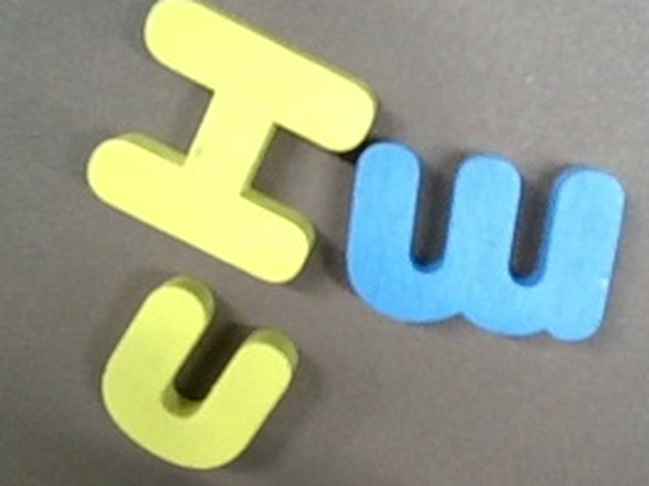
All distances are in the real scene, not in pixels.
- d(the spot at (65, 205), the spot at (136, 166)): 0.7 inches
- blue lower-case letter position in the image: (489, 243)
